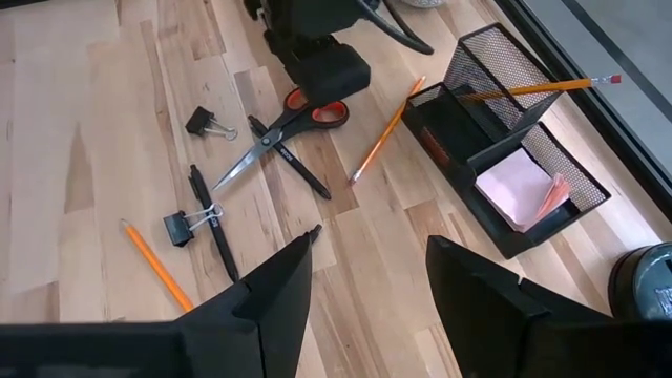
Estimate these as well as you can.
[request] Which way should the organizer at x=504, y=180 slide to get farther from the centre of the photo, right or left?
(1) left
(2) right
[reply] (2) right
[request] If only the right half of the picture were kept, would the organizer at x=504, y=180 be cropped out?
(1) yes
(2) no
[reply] (2) no
